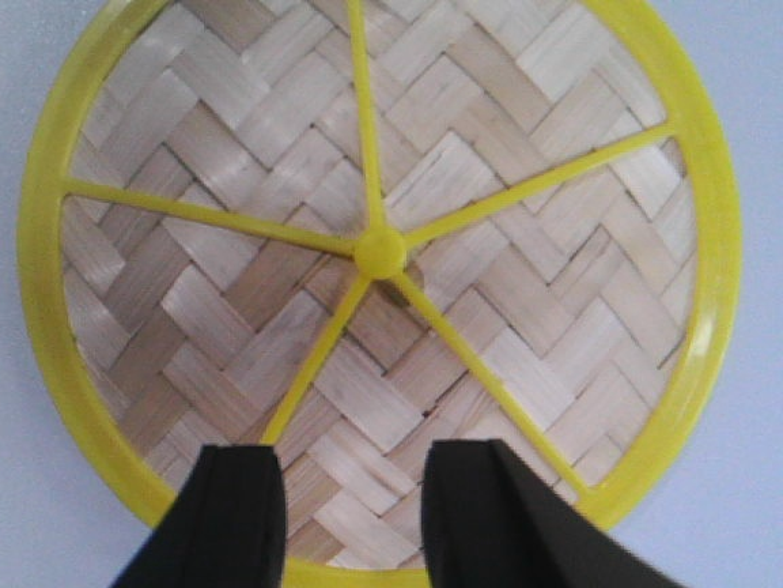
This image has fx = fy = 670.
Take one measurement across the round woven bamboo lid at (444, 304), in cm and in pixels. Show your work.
Physical size ≈ 21.4 cm
Edges: (26, 304), (730, 304)
Size in pixels = 730 − 26 = 704 px
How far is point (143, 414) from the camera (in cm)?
20.3
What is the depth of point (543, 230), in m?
0.19
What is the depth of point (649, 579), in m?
0.07
